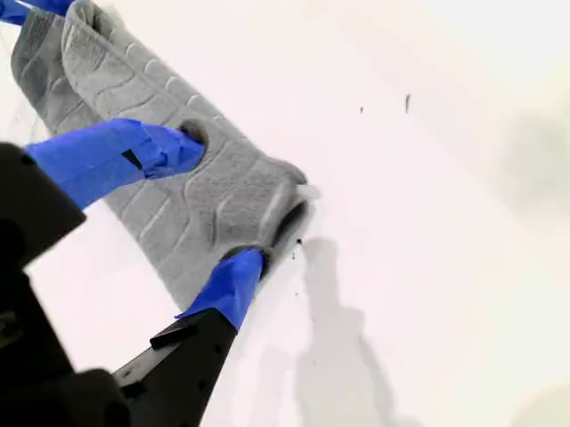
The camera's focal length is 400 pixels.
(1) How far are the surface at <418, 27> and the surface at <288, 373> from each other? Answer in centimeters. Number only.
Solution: 18.3
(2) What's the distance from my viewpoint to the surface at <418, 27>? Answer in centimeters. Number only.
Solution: 18.9
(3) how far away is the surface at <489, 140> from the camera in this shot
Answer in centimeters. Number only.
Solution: 16.8
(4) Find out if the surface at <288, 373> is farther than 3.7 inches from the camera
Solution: yes
